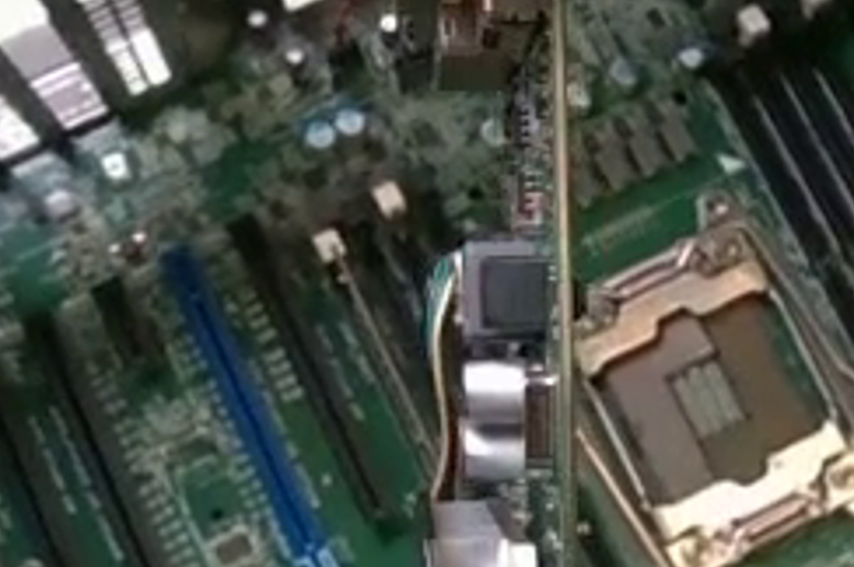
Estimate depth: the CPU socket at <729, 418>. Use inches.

14.9

